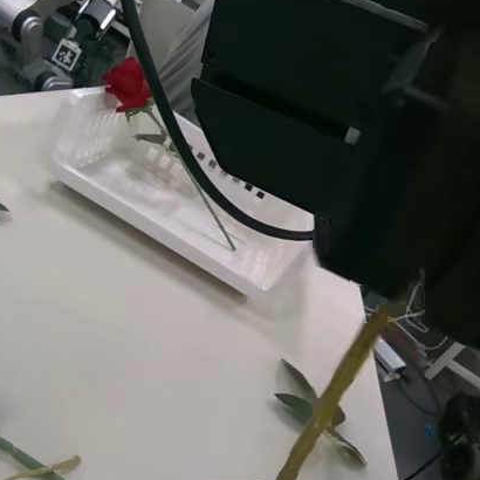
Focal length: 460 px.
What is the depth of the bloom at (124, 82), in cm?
60.0
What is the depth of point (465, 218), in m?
0.06
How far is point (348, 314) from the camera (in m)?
0.82
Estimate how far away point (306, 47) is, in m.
0.10
